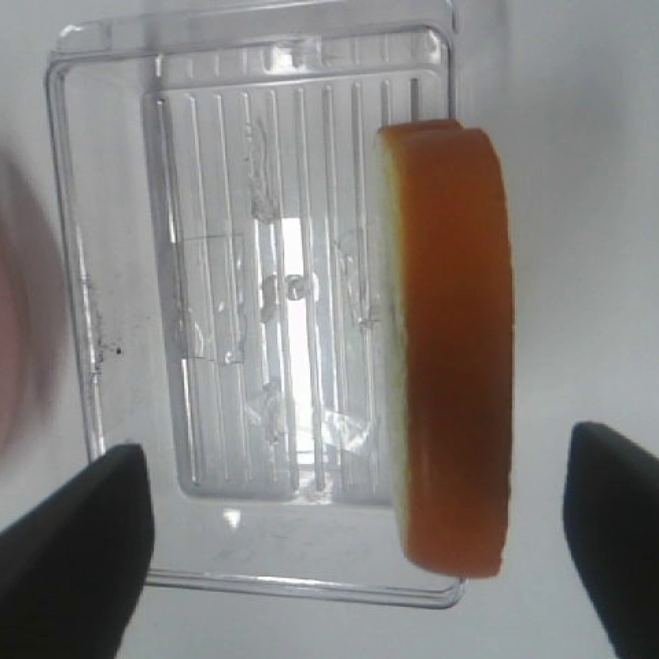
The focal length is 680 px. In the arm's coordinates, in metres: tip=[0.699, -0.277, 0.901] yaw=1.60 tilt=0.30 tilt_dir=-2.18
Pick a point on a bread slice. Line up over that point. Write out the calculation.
Bread slice: at (448, 345)
Going straight down, the gripper lands at: (429, 317)
Offset right in the image ≈ 0.017 m
Offset up in the image ≈ 0.025 m, after correcting for the viewing angle (in raw pixels, the point is below the landing spot)
Image right, in the arm's axes = (cos(yaw), sin(yaw)) = (cos(1.60), sin(1.60)) = (-0.029, 1.000)
Image up, in the arm's axes = (-sin(yaw), cos(yaw)) = (-1.000, -0.029)
Move = offset right * image right + offset up * image up = 0.017 * (-0.029, 1.000) + 0.025 * (-1.000, -0.029) = (-0.025, 0.016) m
New position = tip + move = (0.699, -0.277) + (-0.025, 0.016) = (0.674, -0.261) m
Distance to move = sqrt((-0.025)^2 + 0.016^2) = 0.030 m
Lined up already (within 0.02 m)? 0.030 >= 0.02, so no
